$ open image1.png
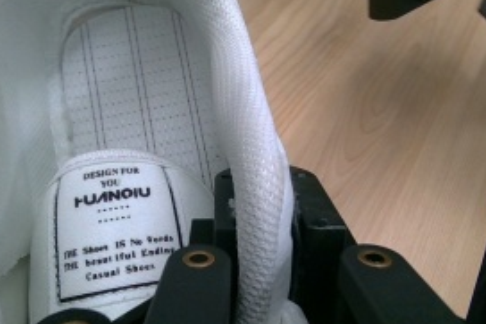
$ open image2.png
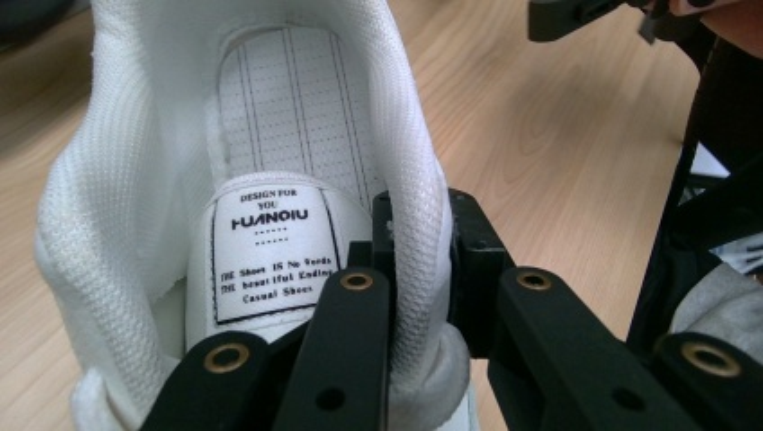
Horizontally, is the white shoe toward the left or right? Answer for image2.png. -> left
